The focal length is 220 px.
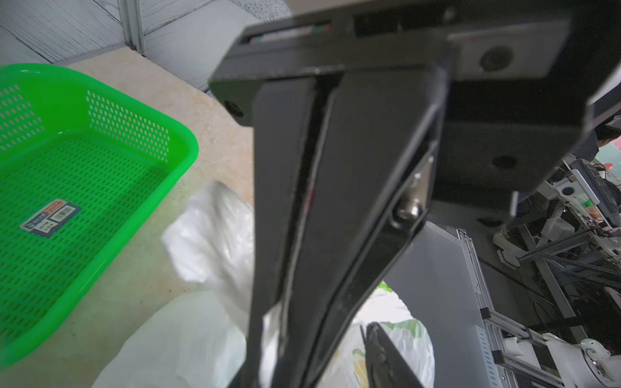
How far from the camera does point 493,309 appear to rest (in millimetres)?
698

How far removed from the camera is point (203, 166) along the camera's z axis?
479mm

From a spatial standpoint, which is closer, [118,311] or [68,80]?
[118,311]

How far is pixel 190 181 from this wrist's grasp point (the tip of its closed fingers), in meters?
0.449

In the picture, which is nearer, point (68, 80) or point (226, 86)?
point (226, 86)

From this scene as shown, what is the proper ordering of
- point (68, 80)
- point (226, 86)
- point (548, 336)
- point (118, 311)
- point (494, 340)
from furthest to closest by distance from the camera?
point (548, 336)
point (494, 340)
point (68, 80)
point (118, 311)
point (226, 86)

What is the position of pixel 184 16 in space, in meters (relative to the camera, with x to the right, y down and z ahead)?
(-0.336, -0.447, 0.548)

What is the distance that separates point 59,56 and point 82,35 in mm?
70

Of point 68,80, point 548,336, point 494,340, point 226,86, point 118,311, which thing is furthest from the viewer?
point 548,336

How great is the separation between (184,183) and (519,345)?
38.49 inches

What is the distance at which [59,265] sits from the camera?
292 millimetres

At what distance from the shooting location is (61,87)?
339 mm

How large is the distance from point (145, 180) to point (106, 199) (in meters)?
0.062

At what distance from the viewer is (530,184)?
0.068 meters

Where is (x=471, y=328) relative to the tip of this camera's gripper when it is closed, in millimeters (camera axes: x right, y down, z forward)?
(423, 265, 504)

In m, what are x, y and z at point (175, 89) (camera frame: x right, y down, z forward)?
(-0.373, -0.285, 0.566)

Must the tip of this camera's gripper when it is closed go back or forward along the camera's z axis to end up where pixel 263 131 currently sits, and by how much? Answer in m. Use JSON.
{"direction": "back", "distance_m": 0.041}

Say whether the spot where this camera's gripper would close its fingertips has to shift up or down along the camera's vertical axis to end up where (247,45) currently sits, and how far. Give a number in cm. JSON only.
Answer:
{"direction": "up", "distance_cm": 9.6}

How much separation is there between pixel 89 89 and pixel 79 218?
0.194 meters

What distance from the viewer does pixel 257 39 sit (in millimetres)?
65

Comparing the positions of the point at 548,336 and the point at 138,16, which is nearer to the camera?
the point at 138,16

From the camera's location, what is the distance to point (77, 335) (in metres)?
0.268

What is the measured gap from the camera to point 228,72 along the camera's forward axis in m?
0.064

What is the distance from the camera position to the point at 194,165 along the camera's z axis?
18.54 inches

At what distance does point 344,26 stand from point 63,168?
0.515 metres

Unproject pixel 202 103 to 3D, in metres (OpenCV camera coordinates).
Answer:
(-0.311, -0.258, 0.585)

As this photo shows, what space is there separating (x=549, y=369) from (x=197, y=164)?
112.6cm
